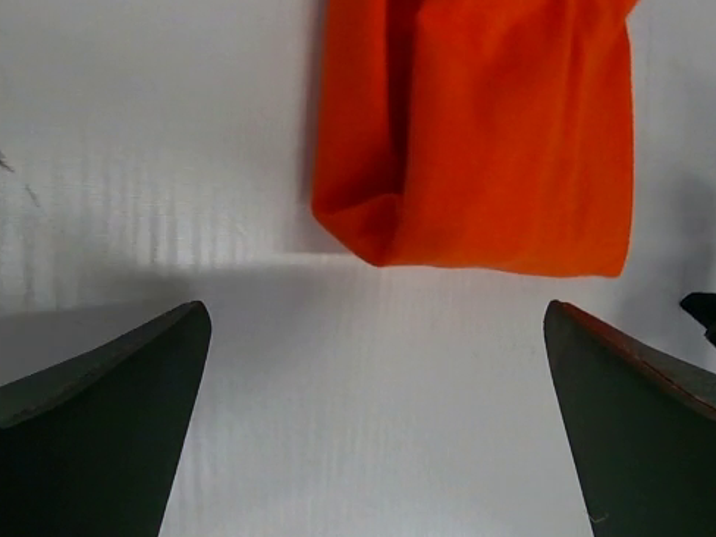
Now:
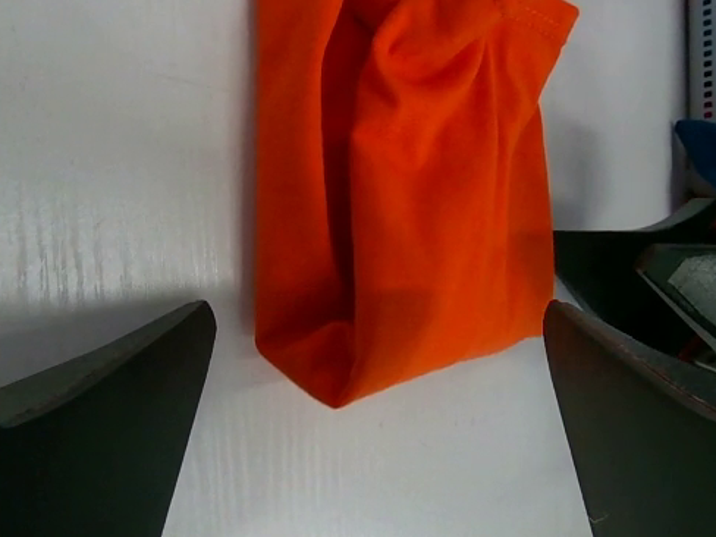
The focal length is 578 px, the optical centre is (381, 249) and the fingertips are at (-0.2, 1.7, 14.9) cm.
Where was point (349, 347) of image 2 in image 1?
[397, 215]
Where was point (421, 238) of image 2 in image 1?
[479, 125]
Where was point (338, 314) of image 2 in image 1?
[390, 188]
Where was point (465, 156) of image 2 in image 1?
[535, 57]
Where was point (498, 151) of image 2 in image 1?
[570, 59]
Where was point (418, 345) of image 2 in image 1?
[465, 225]
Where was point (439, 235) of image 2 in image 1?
[498, 125]
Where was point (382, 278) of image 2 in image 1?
[433, 152]
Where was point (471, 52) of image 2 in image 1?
out of view
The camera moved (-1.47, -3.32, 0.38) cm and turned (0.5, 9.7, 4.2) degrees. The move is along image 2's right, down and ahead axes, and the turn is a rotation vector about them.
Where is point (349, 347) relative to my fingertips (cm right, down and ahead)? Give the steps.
Same point in image 1: (397, 215)
Lens distortion: small
Corrected for the turn = (397, 215) rotated by (-0.5, -9.7, -4.2) degrees = (296, 222)
Shift in y = 222 - 347 = -125 px
Pixels from centre = 222 - 249 = -27 px
Depth = (focal length * move down - pixels from centre * move ahead) / shift = (578 * (-3.32) - (-27) * 0.38) / (-125) = (-1918.96 - (-10.26)) / (-125) = -1908.7 / (-125) = 15.3 cm
Right of the camera = (x - centre x) * depth / focal length = (349 - 381) * 15.3 / 578 = -0.8 cm
Down from the camera = (y - centre y) * depth / focal length = (347 - 249) * 15.3 / 578 = 2.6 cm
From the fingertips = (right, down, depth) - fingertips = (-0.8, 2.6, 15.3) - (-0.2, 1.7, 14.9) = (-0.6, 0.9, 0.4) cm
Between the fingers? yes
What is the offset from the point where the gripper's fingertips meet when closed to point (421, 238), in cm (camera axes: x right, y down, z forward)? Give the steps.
Same point in image 1: (479, 125)
Lens distortion: small
Corrected for the turn = (479, 125) rotated by (-0.5, -9.7, -4.2) degrees = (371, 129)
Shift in y = 129 - 238 = -109 px
Pixels from centre = 129 - 249 = -120 px
Depth = (focal length * move down - pixels from centre * move ahead) / shift = (578 * (-3.32) - (-120) * 0.38) / (-109) = (-1918.96 - (-45.6)) / (-109) = -1873.36 / (-109) = 17.2 cm
Right of the camera = (x - centre x) * depth / focal length = (421 - 381) * 17.2 / 578 = 1.2 cm
Down from the camera = (y - centre y) * depth / focal length = (238 - 249) * 17.2 / 578 = -0.3 cm
From the fingertips = (right, down, depth) - fingertips = (1.2, -0.3, 17.2) - (-0.2, 1.7, 14.9) = (1.4, -2.0, 2.3) cm
Between the fingers? no
